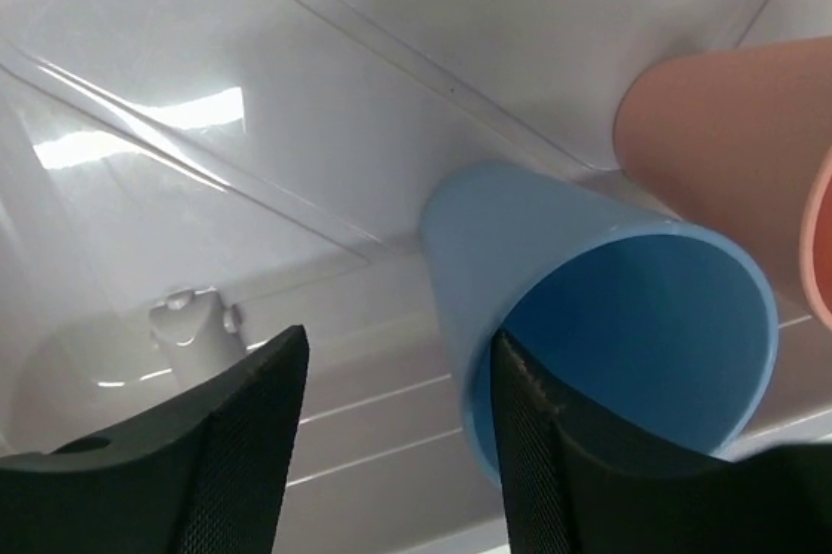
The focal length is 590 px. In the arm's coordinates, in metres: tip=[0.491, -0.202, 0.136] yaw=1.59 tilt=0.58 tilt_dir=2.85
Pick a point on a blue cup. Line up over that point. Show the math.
Blue cup: at (638, 305)
Where the gripper would land: (355, 223)
Offset right in the image ≈ 0.089 m
Offset up in the image ≈ -0.011 m
Image right, in the arm's axes = (cos(yaw), sin(yaw)) = (cos(1.59), sin(1.59)) = (-0.019, 1.000)
Image up, in the arm's axes = (-sin(yaw), cos(yaw)) = (-1.000, -0.019)
Move = offset right × image right + offset up × image up = 0.089 × (-0.019, 1.000) + (-0.011) × (-1.000, -0.019) = (0.009, 0.089) m
Target = tip + move = (0.491, -0.202) + (0.009, 0.089) = (0.500, -0.113) m
Length of the move = √(0.009² + 0.089²) = 0.089 m
Lined up to begin with (within 0.02 m)? 0.089 ≥ 0.02, so no
